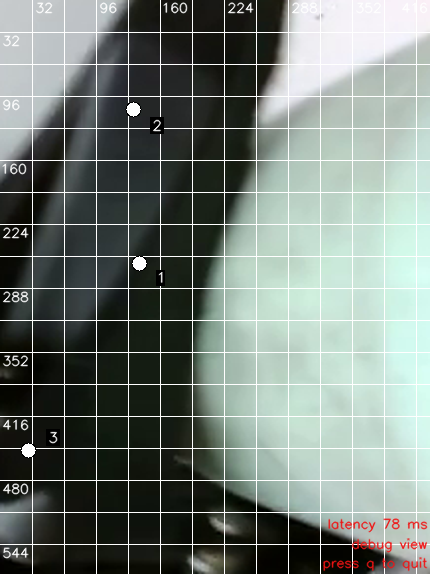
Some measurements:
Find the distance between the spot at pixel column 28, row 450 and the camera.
15.1 centimetres.
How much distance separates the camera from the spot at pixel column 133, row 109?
14.9 centimetres.
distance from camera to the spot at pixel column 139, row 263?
14.5 centimetres.
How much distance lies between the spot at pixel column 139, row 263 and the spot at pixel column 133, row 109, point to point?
1.9 centimetres.
